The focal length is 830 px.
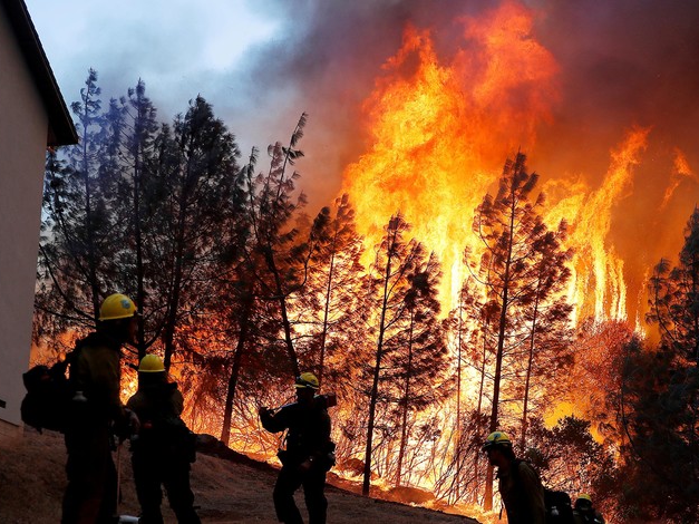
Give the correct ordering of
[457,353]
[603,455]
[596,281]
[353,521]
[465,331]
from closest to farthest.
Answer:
1. [353,521]
2. [603,455]
3. [465,331]
4. [457,353]
5. [596,281]

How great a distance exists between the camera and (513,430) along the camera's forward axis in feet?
121

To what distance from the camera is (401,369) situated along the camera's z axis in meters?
30.7

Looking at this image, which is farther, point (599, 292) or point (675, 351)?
point (599, 292)

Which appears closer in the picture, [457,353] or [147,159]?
[147,159]

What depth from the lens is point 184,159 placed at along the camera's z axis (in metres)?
26.3

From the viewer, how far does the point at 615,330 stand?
52267 millimetres

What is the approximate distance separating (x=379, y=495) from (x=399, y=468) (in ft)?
22.9

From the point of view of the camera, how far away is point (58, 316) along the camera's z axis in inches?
1076

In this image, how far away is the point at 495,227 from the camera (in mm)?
33692

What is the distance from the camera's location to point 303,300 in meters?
31.2

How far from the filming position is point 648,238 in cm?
6122

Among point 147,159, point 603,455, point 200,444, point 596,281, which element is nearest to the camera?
point 200,444

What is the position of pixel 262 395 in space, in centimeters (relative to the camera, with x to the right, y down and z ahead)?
(-321, 492, 3096)

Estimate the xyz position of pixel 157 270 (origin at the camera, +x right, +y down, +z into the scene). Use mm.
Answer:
(-5945, 259, 26125)

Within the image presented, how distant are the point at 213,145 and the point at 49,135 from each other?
34.4 feet

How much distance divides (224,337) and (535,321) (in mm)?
14263

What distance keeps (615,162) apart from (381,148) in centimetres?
2104

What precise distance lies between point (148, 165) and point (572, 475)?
2017 centimetres

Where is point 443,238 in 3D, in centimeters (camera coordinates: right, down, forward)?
(535, -137, 4750)

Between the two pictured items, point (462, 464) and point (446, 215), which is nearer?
point (462, 464)

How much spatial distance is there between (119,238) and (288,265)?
668 cm

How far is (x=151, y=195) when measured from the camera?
2504cm
